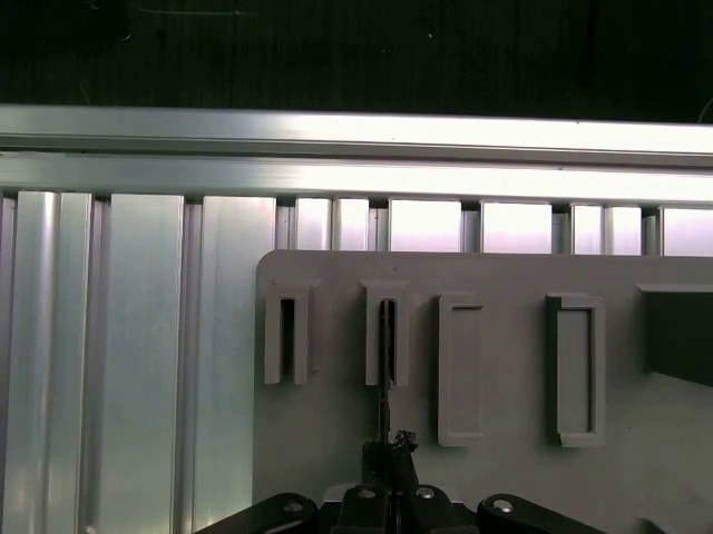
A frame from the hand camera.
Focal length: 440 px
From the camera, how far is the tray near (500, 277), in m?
0.182 metres.

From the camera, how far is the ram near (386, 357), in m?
0.158 metres.

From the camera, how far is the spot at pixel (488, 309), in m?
0.181 metres.

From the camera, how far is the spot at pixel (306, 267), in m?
0.181 metres.

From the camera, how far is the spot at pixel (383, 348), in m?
0.158 metres.

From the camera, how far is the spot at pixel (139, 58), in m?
0.985 metres.

